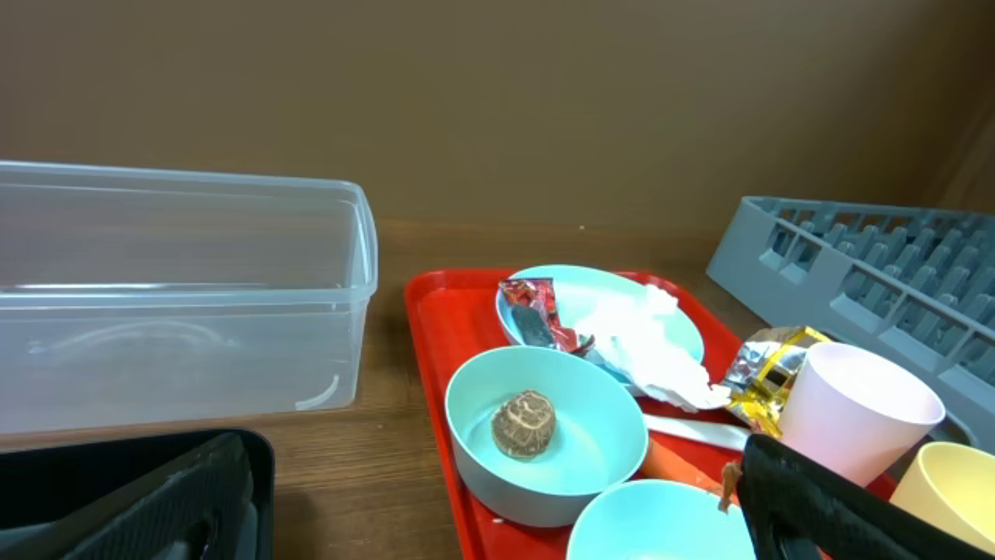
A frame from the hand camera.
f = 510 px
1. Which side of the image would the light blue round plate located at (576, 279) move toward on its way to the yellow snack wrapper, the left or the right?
right
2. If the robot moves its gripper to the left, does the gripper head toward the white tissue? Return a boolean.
false
